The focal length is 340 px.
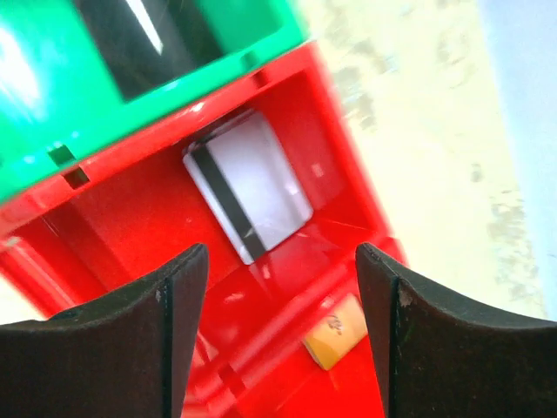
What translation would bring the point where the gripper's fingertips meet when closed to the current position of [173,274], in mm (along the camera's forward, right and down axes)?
(-45, -33, 3)

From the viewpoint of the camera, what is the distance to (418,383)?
0.080m

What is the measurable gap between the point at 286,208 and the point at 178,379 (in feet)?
0.507

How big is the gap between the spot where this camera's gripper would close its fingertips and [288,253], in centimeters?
8.4

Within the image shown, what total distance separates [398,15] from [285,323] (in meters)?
0.272

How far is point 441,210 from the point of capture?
343mm

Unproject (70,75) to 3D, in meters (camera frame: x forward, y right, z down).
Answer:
(0.187, -0.118, -0.077)

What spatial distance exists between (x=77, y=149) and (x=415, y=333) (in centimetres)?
13.1

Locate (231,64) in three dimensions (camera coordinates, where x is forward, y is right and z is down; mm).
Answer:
(153, -24, -67)

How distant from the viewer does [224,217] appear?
226 mm

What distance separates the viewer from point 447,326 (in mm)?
66

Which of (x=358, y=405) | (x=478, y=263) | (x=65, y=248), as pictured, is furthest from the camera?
(x=478, y=263)

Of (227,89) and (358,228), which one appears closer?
(227,89)

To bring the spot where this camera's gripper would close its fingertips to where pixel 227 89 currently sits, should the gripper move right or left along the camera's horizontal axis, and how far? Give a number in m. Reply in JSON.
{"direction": "left", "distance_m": 0.024}

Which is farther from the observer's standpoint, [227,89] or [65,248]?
[65,248]

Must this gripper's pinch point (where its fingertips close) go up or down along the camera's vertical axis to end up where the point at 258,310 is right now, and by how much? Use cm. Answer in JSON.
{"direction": "down", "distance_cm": 3.9}

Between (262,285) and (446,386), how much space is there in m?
0.155

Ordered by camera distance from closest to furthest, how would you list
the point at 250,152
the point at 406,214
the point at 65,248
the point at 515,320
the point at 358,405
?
the point at 515,320, the point at 65,248, the point at 250,152, the point at 358,405, the point at 406,214

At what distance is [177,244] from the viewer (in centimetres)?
22.1

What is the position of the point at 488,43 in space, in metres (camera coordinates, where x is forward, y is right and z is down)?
(0.347, 0.210, -0.175)

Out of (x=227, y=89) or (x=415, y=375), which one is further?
(x=227, y=89)

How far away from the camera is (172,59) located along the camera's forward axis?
0.678 feet

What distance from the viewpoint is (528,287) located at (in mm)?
436

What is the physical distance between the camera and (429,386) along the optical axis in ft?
0.244

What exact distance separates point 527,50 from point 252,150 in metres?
0.309

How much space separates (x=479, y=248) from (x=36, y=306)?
0.402 metres

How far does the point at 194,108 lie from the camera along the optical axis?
14.6 centimetres
